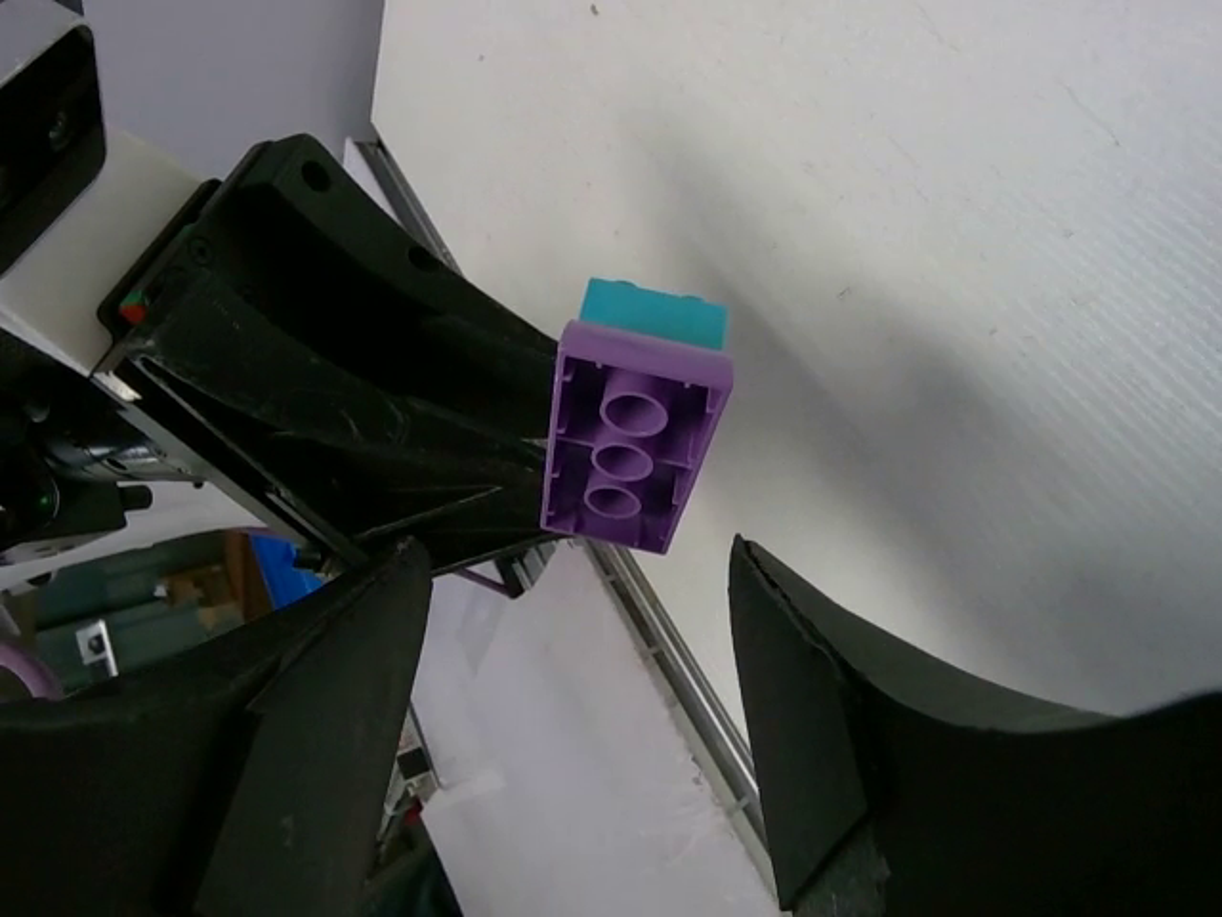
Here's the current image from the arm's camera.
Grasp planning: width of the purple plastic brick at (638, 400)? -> Maybe 1.2 inches.
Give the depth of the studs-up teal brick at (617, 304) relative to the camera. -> The studs-up teal brick at (617, 304) sits about 6.3 inches away.
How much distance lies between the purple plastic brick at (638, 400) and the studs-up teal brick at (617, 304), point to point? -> Roughly 1.0 inches.
